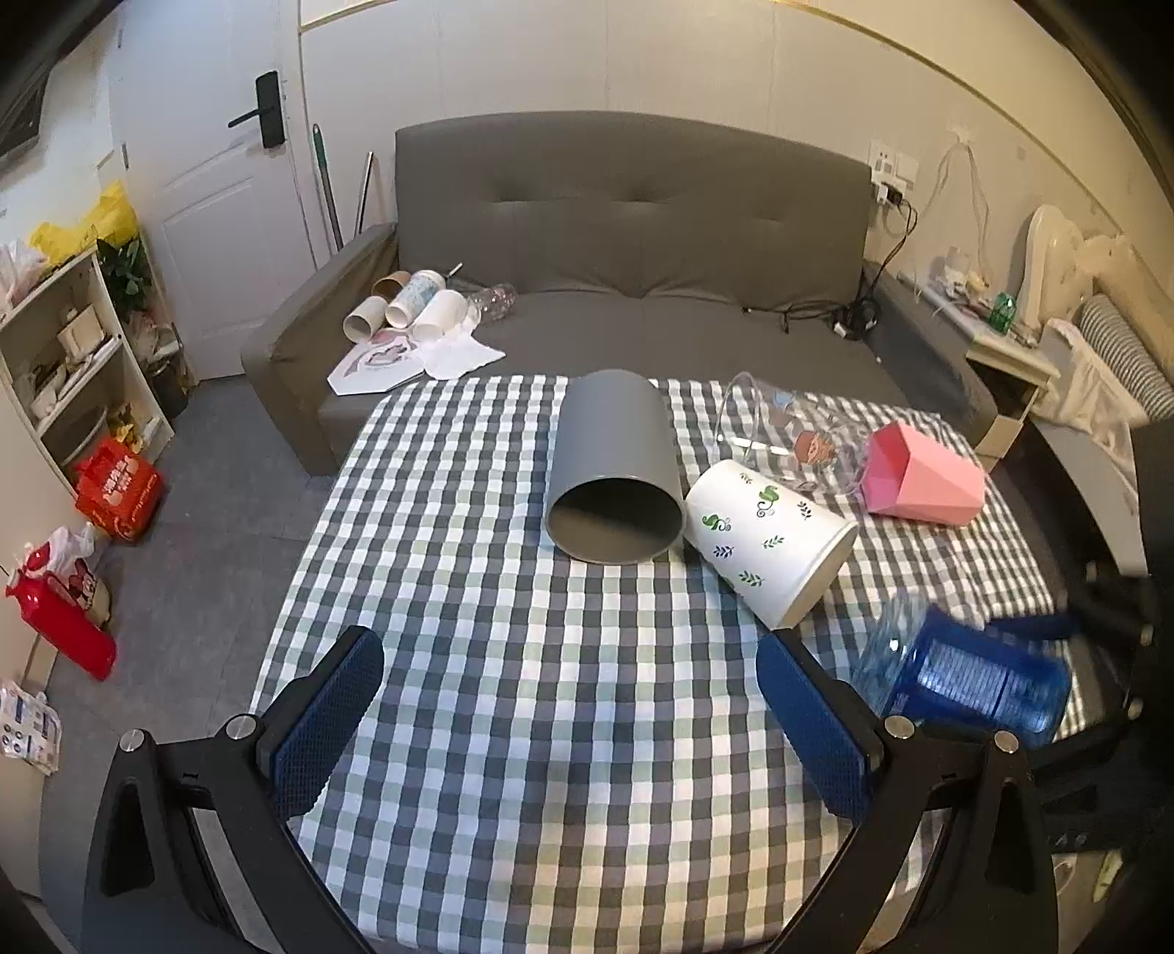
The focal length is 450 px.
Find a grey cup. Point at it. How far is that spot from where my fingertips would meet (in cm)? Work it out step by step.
Where the fingertips would meet: pixel (569, 620), depth ≈ 13.1 cm
Grey cup: pixel (609, 439), depth ≈ 22.2 cm
Ahead = object depth − fingertip depth = 22.2 − 13.1 = 9.1 cm
Right of the fingertips ≈ 2.0 cm
Down from the fingertips ≈ -6.6 cm
Straight-line distance = √(ahead² + right² + down²) = √(9.1² + 2.0² + (-6.6)²) = 11.4 cm
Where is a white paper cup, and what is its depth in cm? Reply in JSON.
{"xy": [780, 548], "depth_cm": 19.0}
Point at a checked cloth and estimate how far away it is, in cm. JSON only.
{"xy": [569, 763], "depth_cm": 18.0}
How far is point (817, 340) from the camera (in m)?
0.859
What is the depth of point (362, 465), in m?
0.304
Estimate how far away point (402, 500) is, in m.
0.283
